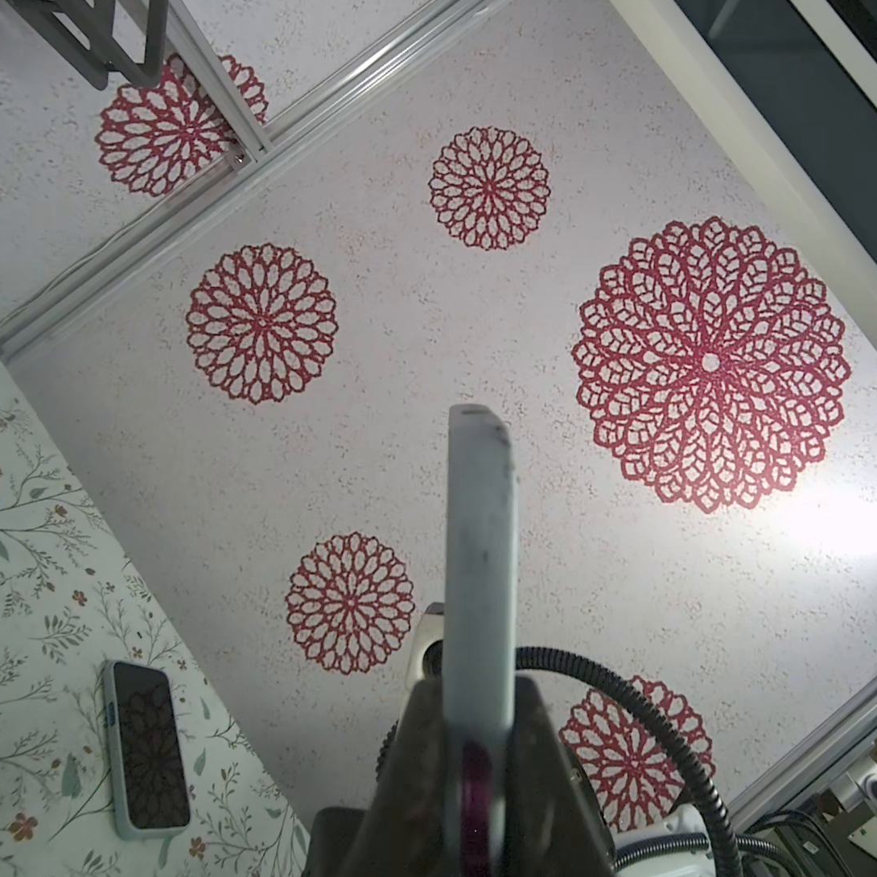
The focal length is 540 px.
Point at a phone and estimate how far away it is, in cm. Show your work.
Location: (152, 810)
Endpoints: (108, 751), (179, 744)
Apparent span = √((179 − 108)² + (751 − 744)²) = 71 px
Real span ≈ 6.4 cm
Depth = focal length × real span ÷ apparent span = 540 × 6.4 ÷ 71 = 48.7 cm
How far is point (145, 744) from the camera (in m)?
0.489
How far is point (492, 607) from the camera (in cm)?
7.2
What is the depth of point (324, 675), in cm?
70.5
